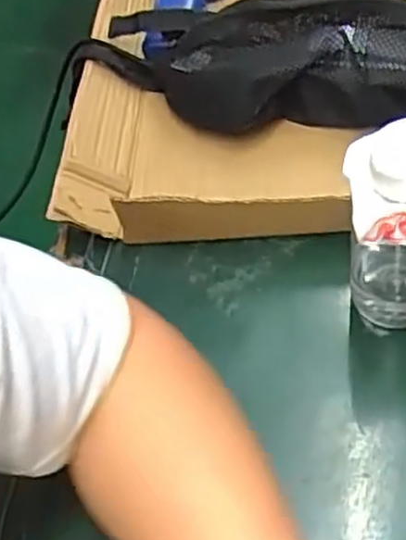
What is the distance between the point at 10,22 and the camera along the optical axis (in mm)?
1907

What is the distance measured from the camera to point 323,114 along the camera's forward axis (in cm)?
57.5

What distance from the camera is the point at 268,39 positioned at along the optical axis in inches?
22.51

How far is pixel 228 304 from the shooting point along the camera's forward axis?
506mm

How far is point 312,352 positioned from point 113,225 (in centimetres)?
18.1

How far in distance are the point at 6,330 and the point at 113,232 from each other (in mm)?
233

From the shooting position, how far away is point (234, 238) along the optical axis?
536 mm

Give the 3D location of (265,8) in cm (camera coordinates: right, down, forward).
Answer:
(5.0, -21.0, 55.3)

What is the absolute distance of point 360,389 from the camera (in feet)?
1.505

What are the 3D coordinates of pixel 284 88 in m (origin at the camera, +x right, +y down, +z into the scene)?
(0.066, -0.146, 0.555)

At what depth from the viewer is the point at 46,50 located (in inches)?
73.95

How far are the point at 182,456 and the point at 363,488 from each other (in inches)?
5.35

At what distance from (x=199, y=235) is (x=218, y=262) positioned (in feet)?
0.080

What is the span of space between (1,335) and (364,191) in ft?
0.656

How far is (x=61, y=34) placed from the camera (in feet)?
6.143

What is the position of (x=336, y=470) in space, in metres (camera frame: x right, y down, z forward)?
(0.081, 0.121, 0.427)

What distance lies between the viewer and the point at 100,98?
0.630 m
